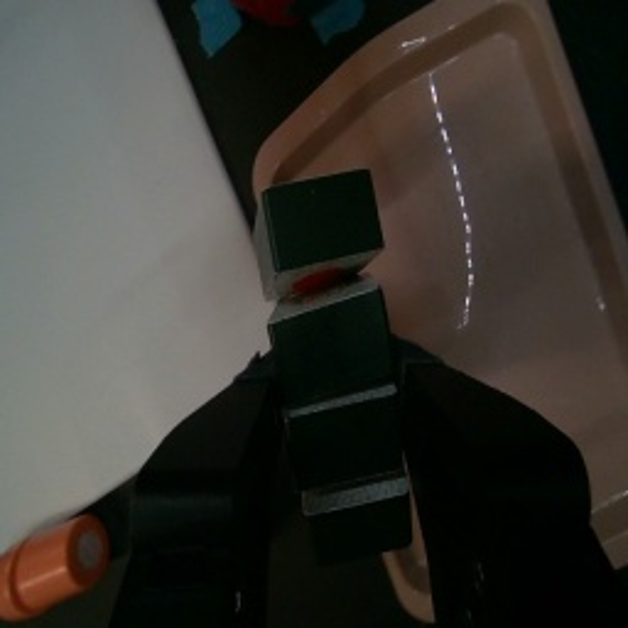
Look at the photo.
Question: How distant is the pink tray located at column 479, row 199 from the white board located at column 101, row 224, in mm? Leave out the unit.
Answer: 226

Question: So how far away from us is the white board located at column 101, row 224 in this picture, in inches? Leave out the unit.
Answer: 10

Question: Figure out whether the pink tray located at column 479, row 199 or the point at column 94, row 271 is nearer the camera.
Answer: pink tray located at column 479, row 199

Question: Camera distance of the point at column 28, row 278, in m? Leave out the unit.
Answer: 0.26

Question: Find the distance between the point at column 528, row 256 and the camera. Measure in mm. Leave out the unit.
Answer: 195

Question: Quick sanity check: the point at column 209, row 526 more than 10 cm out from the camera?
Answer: No

